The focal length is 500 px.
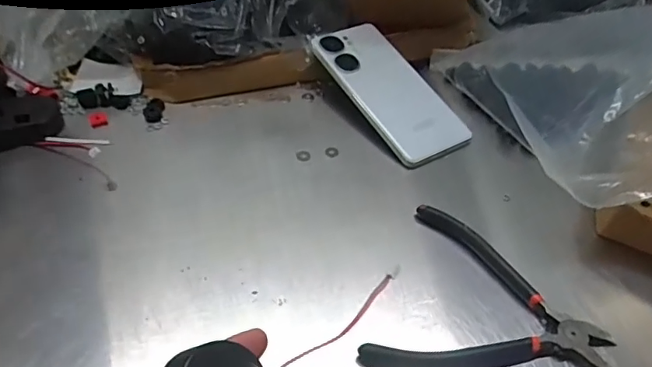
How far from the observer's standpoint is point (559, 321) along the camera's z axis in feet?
1.000

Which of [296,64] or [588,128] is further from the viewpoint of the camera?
[296,64]

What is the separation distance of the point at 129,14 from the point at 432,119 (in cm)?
29.6

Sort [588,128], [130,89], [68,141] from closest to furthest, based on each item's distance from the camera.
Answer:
[588,128]
[68,141]
[130,89]

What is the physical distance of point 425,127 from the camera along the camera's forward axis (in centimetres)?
43.4

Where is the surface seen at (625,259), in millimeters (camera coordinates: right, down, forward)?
(215, 54, 361)

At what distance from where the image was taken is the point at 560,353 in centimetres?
29.2

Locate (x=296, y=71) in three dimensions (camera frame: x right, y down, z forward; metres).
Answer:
(-0.028, -0.104, 0.464)

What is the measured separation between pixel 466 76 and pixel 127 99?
0.316 metres

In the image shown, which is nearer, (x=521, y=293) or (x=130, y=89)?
(x=521, y=293)

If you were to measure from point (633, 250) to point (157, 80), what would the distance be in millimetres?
406

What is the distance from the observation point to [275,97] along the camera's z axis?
0.473 meters

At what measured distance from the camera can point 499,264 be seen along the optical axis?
336 millimetres

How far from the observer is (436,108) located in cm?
44.9

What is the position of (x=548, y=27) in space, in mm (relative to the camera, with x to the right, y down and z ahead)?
(196, -138, 443)

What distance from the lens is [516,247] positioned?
44.3 cm

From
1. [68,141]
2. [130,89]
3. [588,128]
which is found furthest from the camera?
[130,89]

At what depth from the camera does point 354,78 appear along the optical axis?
453mm

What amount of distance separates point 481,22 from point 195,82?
12.51 inches

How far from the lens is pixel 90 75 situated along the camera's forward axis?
46.4cm

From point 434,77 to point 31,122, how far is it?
1.227 feet

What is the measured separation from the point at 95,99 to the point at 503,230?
380mm
